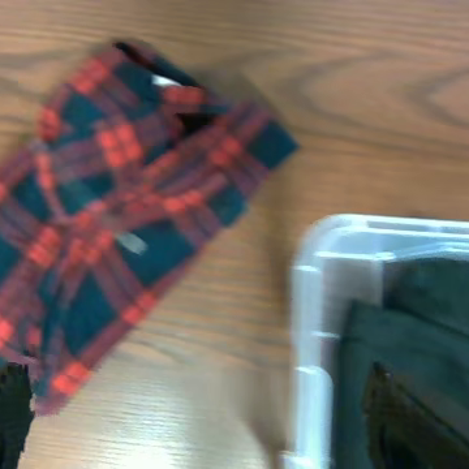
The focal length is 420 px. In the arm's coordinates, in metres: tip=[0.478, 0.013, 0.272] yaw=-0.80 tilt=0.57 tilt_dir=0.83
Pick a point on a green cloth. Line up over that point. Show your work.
Green cloth: at (459, 334)
Where the gripper would land: (196, 308)
Gap right in the picture ≈ 0.206 m
Gap up in the picture ≈ -0.016 m
Picture right, in the arm's axes = (cos(yaw), sin(yaw)) = (cos(-0.80), sin(-0.80)) = (0.697, -0.717)
Picture up, in the arm's axes = (-sin(yaw), cos(yaw)) = (0.717, 0.697)
Move = gap right * picture right + gap up * picture up = 0.206 * (0.697, -0.717) + (-0.016) * (0.717, 0.697) = (0.132, -0.159) m
Goal = tip + move = (0.478, 0.013) + (0.132, -0.159) = (0.610, -0.146) m
Distance to move = sqrt(0.132^2 + (-0.159)^2) = 0.207 m
Lined up to begin with (within 0.02 m)? 0.207 >= 0.02, so no
